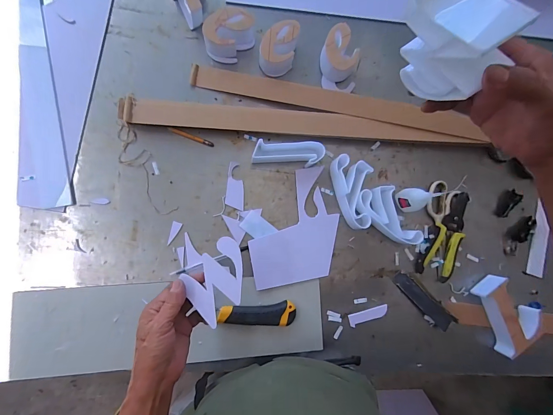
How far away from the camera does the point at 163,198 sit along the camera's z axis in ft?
1.729

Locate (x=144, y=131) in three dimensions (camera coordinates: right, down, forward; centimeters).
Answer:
(-24.1, -13.9, 53.5)

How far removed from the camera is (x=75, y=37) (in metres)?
0.531

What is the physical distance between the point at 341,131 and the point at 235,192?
0.232 meters

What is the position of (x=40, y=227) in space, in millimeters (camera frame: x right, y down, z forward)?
(-399, 34, 497)

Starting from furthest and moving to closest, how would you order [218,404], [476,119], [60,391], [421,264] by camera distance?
[60,391], [421,264], [218,404], [476,119]

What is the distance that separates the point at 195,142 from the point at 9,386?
1.260m

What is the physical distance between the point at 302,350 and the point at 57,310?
16.42 inches

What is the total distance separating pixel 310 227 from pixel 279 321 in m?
0.175

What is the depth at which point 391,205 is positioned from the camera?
53.4 centimetres

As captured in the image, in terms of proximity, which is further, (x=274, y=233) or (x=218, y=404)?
(x=274, y=233)

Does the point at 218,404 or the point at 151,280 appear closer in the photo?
the point at 218,404

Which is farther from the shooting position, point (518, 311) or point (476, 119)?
point (518, 311)

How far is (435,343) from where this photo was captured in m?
0.560

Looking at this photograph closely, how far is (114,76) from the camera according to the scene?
21.08 inches

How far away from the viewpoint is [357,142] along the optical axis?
58.0 centimetres

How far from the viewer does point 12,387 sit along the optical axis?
1.087 metres

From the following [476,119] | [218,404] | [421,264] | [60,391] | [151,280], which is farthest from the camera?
[60,391]

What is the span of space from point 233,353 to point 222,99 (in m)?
0.463

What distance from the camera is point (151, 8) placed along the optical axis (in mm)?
561

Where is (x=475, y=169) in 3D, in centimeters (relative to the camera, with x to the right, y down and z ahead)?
(39.6, -7.5, 58.2)

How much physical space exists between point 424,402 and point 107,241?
1.288m

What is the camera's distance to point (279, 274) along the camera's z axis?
0.535 metres
